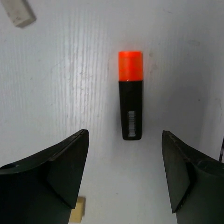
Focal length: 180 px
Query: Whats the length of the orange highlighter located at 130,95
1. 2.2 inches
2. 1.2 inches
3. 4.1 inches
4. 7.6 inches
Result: 3
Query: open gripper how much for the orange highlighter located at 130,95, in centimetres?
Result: 2.6 centimetres
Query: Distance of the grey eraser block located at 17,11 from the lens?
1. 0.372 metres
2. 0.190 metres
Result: 2
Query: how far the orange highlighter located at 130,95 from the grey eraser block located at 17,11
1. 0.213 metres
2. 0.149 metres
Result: 2
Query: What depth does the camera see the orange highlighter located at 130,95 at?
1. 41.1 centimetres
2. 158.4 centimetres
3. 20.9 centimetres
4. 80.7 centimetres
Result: 3
